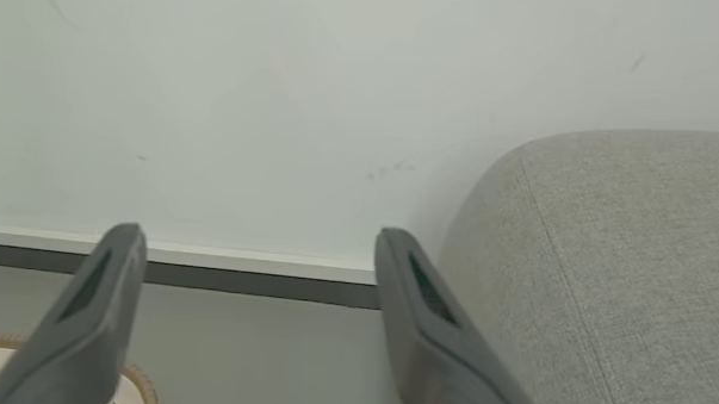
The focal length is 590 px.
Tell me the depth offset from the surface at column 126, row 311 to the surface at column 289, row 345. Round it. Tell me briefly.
Roughly 62 centimeters farther from the camera.
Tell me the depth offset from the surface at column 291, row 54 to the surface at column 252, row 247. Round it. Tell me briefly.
Roughly 14 centimeters farther from the camera.
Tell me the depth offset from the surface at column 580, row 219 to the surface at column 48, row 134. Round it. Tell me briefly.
Roughly 27 centimeters farther from the camera.
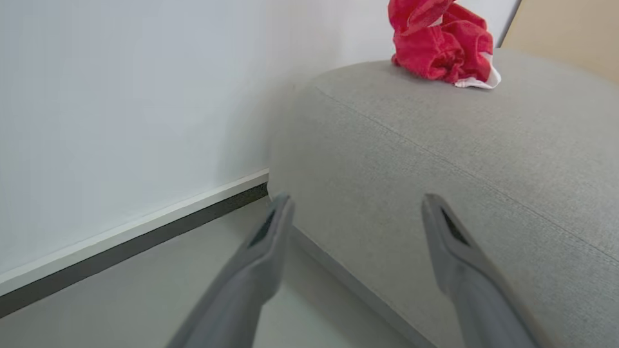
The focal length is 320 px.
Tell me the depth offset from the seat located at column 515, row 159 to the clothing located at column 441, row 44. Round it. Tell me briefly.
Roughly 10 centimeters farther from the camera.
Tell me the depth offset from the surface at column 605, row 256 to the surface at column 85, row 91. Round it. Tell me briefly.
Roughly 14 centimeters farther from the camera.
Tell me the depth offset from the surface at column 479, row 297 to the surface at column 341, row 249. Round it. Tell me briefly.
Roughly 39 centimeters farther from the camera.
